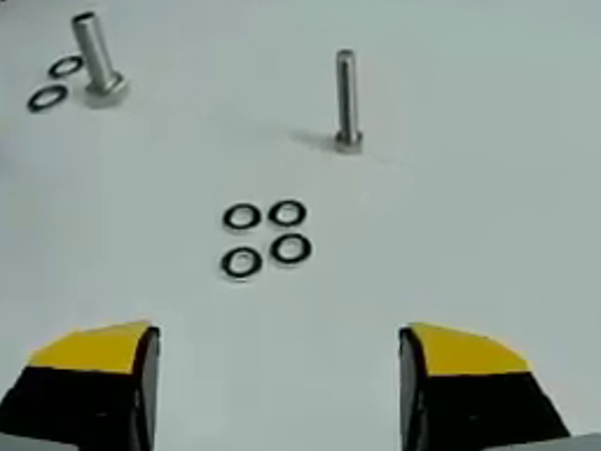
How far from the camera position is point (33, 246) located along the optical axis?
247mm

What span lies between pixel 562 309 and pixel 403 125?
148 millimetres

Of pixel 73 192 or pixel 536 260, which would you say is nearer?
pixel 536 260

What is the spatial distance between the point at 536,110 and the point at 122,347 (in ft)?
0.920

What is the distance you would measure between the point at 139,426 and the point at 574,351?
0.173 meters

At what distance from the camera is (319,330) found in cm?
20.6

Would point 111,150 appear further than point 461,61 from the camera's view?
No

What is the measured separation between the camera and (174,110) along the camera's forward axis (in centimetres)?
32.2

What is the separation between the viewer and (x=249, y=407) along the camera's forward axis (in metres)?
0.184

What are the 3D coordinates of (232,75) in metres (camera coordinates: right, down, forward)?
(-0.049, -0.108, 0.344)

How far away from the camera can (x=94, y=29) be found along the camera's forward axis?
0.299m

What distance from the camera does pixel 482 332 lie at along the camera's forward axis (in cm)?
19.5

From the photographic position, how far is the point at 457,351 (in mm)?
103

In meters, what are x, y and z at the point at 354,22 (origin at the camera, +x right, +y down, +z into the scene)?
(0.047, -0.167, 0.386)

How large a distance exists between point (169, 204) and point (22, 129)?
0.530 ft

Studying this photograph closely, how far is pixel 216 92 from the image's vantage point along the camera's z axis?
333 mm

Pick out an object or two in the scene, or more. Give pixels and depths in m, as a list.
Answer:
- thinner stud (349, 99): 0.254 m

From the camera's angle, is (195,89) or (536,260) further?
(195,89)
